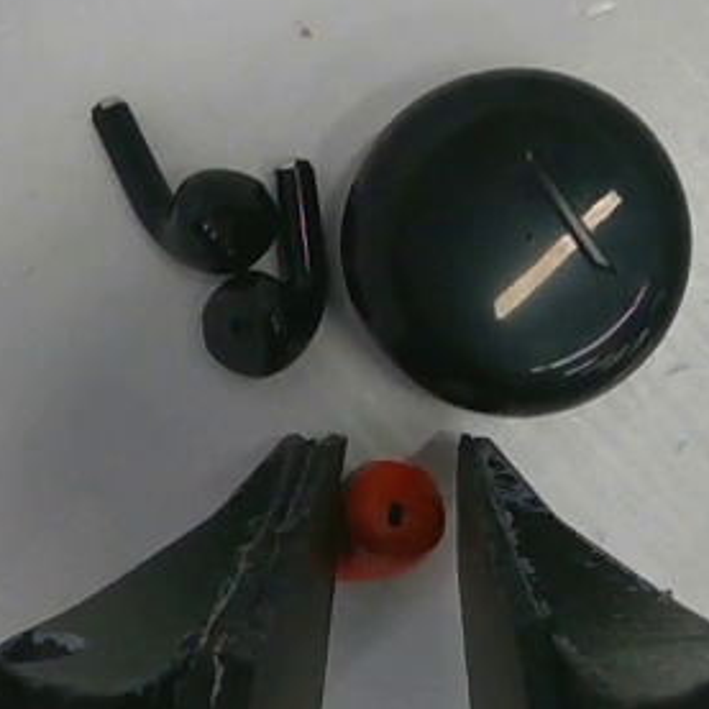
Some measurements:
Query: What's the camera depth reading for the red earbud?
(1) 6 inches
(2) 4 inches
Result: 1
